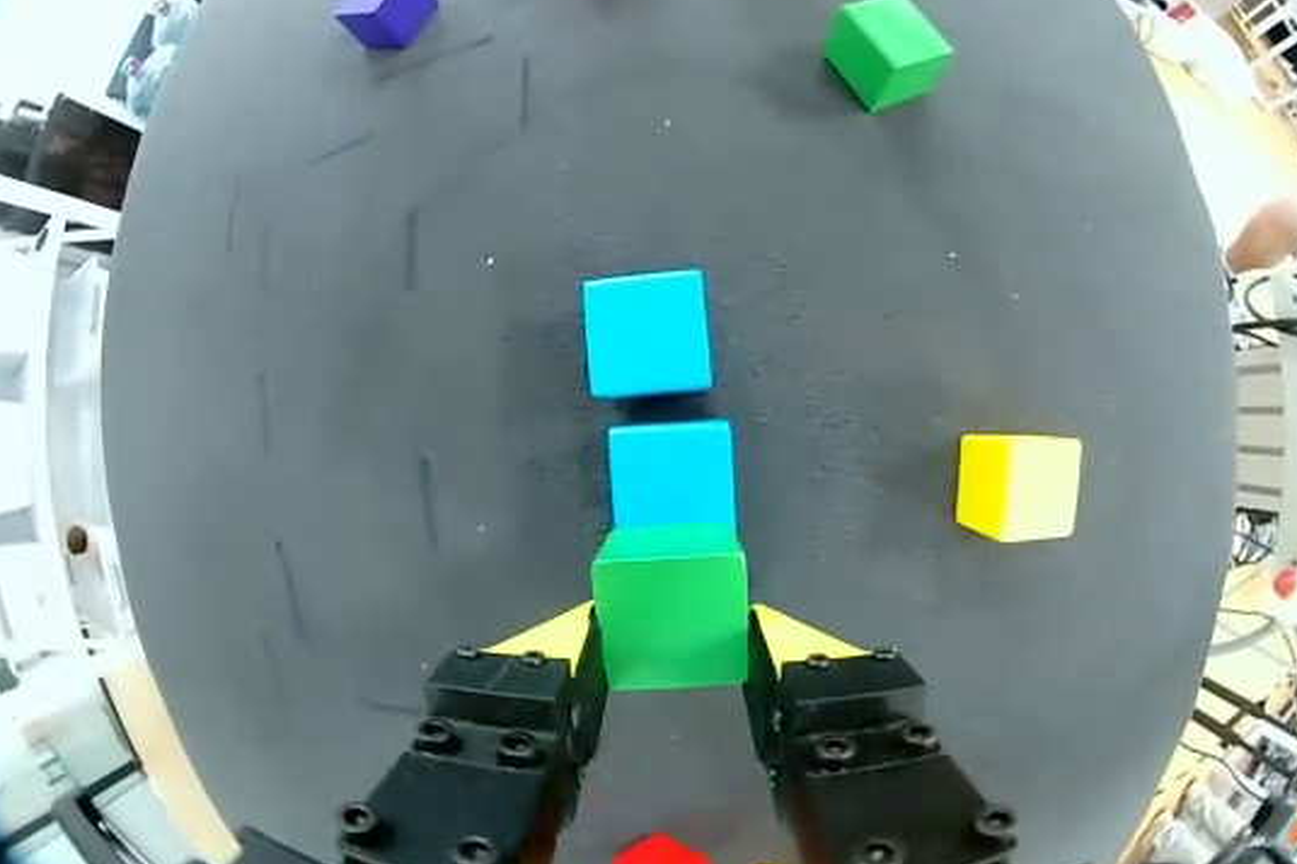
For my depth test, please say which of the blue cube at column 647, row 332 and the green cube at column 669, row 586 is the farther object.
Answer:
The blue cube
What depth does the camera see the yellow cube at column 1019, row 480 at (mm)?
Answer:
118 millimeters
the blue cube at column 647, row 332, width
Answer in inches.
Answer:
1.2 inches
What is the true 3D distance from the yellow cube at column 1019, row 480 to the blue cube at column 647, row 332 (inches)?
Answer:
4.3 inches
